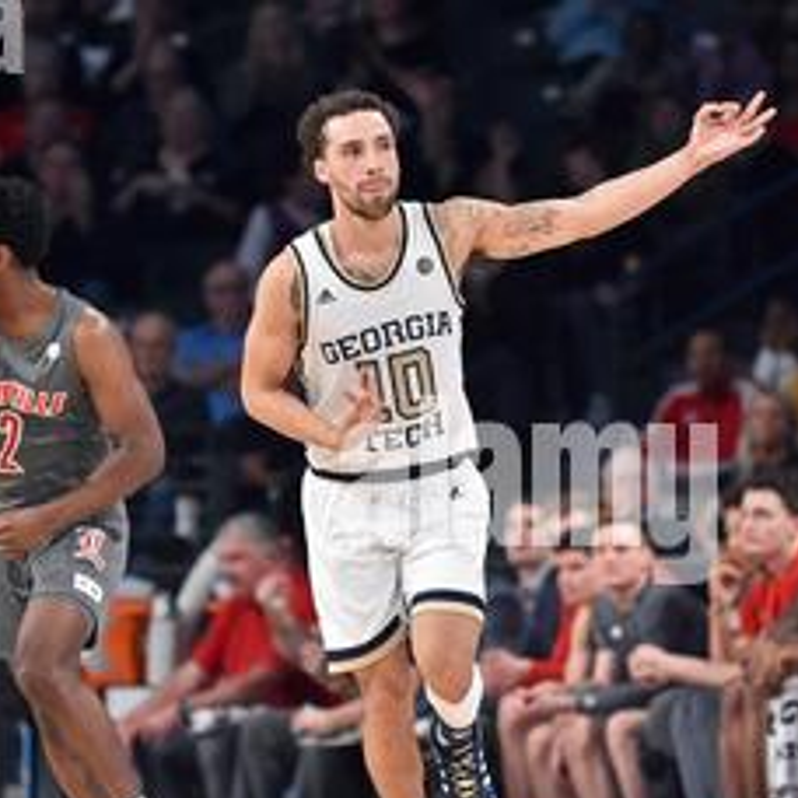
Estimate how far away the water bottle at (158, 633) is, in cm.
1328.1
